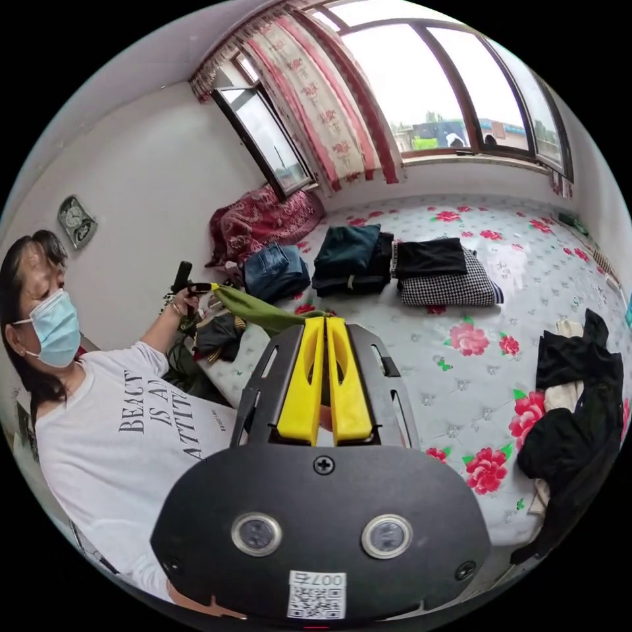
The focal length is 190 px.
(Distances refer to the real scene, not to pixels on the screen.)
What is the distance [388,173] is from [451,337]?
149.8cm

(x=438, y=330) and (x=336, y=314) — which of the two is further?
(x=336, y=314)

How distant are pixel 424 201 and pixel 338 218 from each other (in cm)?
86.7

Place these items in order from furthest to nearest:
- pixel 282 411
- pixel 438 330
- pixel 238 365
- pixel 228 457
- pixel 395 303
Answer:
pixel 238 365
pixel 395 303
pixel 438 330
pixel 282 411
pixel 228 457

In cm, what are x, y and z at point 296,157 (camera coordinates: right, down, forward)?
(-23.8, -186.7, 157.8)

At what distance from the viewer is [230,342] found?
104.7cm

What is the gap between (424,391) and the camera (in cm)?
49.4

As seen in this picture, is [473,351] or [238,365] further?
[238,365]

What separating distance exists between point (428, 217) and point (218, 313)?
176.1cm

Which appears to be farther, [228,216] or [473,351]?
[228,216]

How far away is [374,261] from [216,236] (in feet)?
5.241

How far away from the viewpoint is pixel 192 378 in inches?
58.90

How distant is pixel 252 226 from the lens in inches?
57.70

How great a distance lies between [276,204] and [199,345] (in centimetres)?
148.2

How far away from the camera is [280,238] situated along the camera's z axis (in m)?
1.584

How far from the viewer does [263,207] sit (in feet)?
5.049

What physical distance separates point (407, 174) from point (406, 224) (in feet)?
1.876

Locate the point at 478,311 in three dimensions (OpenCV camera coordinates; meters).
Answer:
(0.622, -0.049, 0.558)

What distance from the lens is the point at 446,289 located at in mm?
587

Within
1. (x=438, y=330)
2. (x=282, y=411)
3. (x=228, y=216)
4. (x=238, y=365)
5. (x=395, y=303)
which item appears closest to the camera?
(x=282, y=411)

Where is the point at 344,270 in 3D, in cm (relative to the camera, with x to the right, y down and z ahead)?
(11.9, -23.6, 79.5)

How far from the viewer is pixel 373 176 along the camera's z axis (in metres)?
1.336

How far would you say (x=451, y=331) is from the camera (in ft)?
1.864
